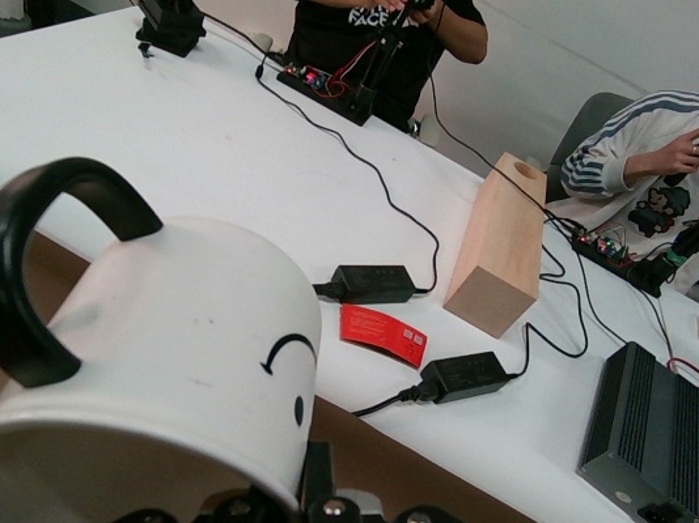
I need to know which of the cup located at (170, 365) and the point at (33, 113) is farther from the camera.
the point at (33, 113)
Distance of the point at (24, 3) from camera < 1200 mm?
no
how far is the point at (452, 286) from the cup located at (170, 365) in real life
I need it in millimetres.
approx. 654 mm
